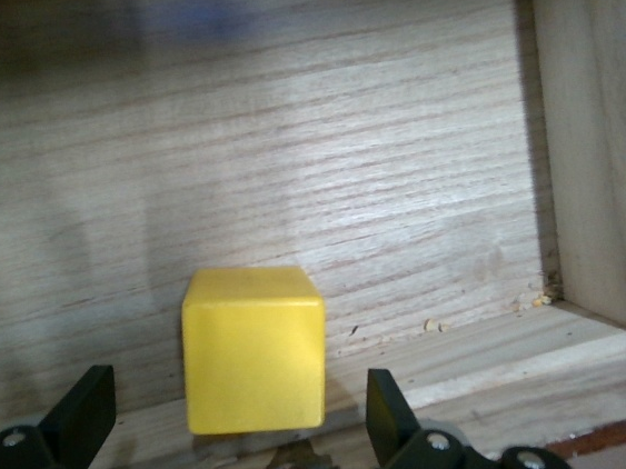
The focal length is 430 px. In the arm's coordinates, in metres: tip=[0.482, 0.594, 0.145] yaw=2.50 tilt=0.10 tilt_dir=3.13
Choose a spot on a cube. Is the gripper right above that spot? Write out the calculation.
Cube: at (254, 350)
Where the gripper would land: (244, 379)
Error right in the picture ~ 0.002 m
Error up in the picture ~ 0.018 m
Picture right, in the arm's axes = (cos(yaw), sin(yaw)) = (cos(2.50), sin(2.50)) = (-0.801, 0.598)
Picture up, in the arm's axes = (-sin(yaw), cos(yaw)) = (-0.598, -0.801)
Move = error right * picture right + error up * picture up = 0.002 * (-0.801, 0.598) + 0.018 * (-0.598, -0.801) = (-0.012, -0.013) m
Target = tip + move = (0.482, 0.594) + (-0.012, -0.013) = (0.470, 0.581) m
Length of the move = sqrt((-0.012)**2 + (-0.013)**2) = 0.018 m
Lined up (within 0.02 m)? 0.018 < 0.02, so yes
